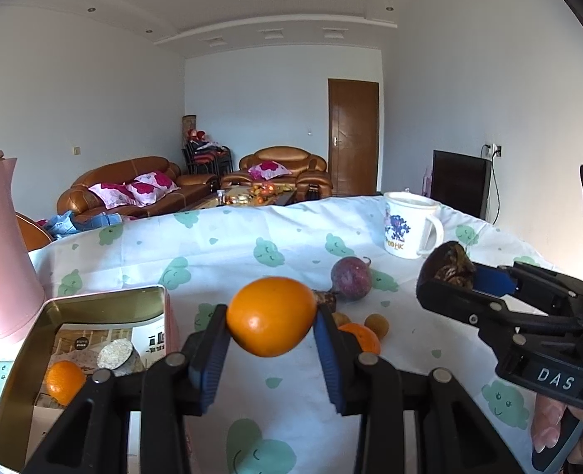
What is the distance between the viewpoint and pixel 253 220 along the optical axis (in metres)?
0.415

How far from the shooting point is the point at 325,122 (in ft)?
13.043

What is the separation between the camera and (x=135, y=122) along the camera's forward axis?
280.0 centimetres

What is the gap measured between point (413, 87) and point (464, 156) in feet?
6.415

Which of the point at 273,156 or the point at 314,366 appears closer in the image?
the point at 314,366

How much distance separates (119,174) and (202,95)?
2.468 meters

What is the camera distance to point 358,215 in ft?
1.568

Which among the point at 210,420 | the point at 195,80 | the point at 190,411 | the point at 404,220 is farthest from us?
the point at 195,80

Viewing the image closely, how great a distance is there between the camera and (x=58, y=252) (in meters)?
0.279

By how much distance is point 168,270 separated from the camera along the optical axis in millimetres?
328

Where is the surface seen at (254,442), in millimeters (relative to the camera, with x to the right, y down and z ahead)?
(-22, 136, 127)

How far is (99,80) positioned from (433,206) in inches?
137.70

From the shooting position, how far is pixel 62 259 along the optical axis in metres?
0.276

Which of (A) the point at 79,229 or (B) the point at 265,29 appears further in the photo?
(B) the point at 265,29

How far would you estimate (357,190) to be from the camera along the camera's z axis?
14.201ft

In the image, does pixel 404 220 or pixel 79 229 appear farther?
pixel 79 229

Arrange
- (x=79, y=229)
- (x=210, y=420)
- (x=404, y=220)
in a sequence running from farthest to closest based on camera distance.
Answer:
(x=79, y=229) > (x=404, y=220) > (x=210, y=420)

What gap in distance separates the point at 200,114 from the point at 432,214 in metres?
4.666

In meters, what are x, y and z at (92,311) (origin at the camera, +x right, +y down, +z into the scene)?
(-0.210, 0.077, 0.199)

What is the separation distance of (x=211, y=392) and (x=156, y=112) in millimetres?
4249

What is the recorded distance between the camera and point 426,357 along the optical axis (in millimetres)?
197

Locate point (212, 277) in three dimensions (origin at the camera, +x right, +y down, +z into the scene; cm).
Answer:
(-10.5, 5.4, 32.4)

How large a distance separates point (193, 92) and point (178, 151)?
3.957ft
